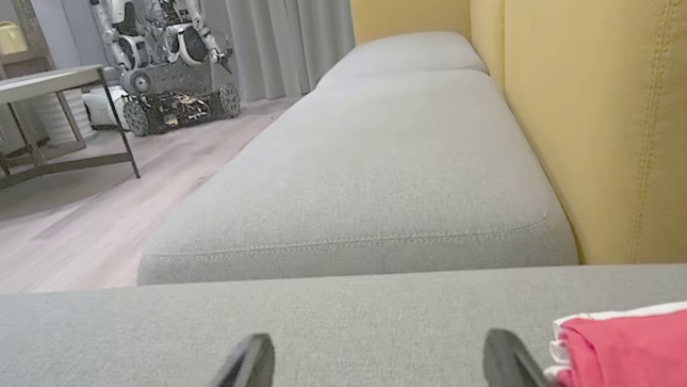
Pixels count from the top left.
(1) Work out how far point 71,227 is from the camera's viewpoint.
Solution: Around 1.90 m.
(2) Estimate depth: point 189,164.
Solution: Around 2.50 m.
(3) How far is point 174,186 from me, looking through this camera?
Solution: Around 2.22 m.
